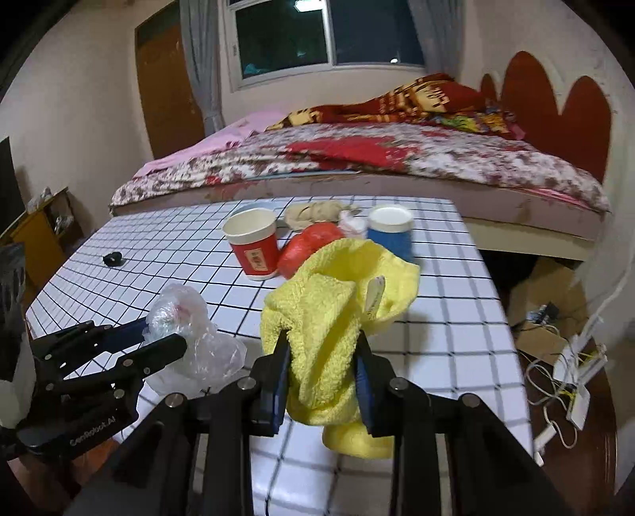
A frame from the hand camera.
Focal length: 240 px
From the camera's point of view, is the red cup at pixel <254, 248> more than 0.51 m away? No
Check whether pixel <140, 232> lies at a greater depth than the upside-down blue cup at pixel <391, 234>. Yes
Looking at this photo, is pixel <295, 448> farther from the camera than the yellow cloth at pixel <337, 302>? Yes
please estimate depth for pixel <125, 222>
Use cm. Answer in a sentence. Measured from the camera, pixel <125, 222> is 60.8 cm away.
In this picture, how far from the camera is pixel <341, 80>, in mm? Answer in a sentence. Measured from the camera, pixel <341, 80> is 1440 mm away.
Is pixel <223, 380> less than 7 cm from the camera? No
